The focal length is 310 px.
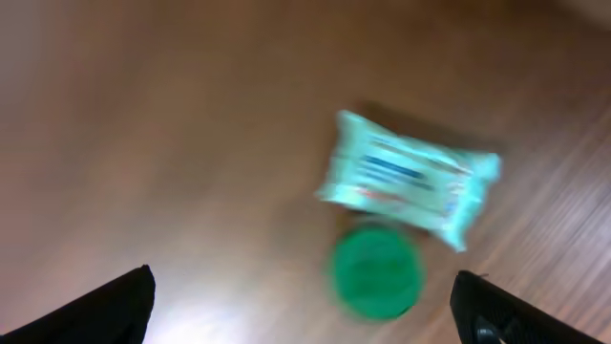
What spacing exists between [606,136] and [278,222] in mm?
300

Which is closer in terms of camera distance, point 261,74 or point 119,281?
point 119,281

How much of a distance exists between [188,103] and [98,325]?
0.942 ft

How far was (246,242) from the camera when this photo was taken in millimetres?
320

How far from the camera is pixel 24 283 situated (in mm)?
371

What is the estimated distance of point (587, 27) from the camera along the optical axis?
262 millimetres

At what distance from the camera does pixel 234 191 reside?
32.1 centimetres

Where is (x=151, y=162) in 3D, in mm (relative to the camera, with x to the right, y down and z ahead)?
(-165, -9, 337)

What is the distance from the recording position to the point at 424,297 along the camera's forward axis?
292 millimetres

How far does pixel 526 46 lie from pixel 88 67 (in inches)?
17.56

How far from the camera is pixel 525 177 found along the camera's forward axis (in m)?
0.27

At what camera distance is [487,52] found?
277mm

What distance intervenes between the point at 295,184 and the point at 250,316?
5.78 inches

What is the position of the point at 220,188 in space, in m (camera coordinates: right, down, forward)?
(-0.086, 0.019, 0.324)

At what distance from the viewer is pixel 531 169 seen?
273 millimetres

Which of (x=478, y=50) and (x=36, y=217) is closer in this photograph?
(x=478, y=50)

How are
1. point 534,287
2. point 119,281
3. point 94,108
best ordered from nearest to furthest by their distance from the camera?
point 119,281 → point 534,287 → point 94,108

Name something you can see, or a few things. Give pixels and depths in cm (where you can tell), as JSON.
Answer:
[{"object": "wipes pack", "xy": [406, 179], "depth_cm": 28.7}, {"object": "green-capped bottle", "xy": [374, 270]}]
